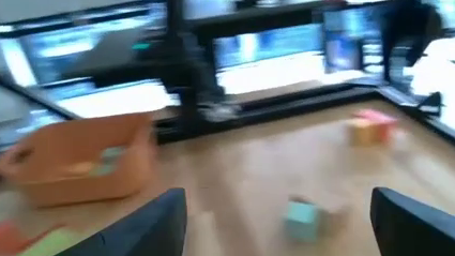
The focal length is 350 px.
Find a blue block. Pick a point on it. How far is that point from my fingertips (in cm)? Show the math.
Where the fingertips would meet: at (283, 201), depth ≈ 10.9 cm
Blue block: at (301, 214), depth ≈ 38.0 cm
Forward = object depth − fingertip depth = 38.0 − 10.9 = 27.1 cm
Right of the fingertips ≈ 4.6 cm
Down from the fingertips ≈ 6.1 cm
Straight-line distance = √(forward² + right² + down²) = √(27.1² + 4.6² + 6.1²) = 28.2 cm
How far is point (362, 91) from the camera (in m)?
0.689
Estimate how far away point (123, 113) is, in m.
0.564
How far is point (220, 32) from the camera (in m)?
0.953
